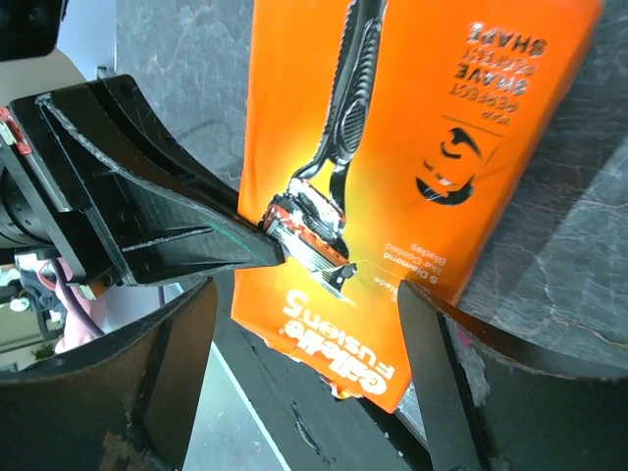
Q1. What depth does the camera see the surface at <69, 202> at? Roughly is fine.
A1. 17 cm

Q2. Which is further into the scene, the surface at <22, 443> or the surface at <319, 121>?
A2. the surface at <319, 121>

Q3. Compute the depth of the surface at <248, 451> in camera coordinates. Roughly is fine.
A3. 36 cm

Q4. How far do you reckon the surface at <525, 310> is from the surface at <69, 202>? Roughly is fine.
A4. 20 cm

